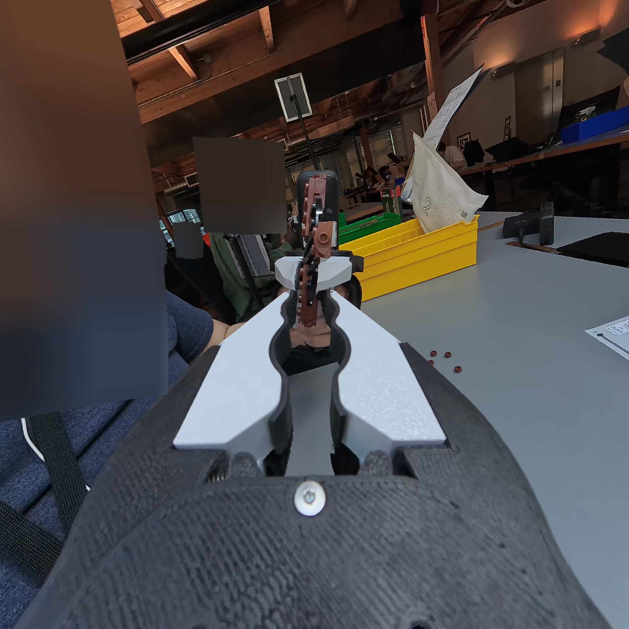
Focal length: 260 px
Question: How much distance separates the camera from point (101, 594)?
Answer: 1.6 in.

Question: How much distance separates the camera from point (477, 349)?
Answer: 13.3 in.

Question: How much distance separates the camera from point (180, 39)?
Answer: 115.1 in.

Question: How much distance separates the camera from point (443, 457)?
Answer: 2.4 in.

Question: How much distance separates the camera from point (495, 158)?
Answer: 88.5 in.

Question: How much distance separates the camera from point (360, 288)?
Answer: 11.4 in.

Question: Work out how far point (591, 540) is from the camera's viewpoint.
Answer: 6.3 in.

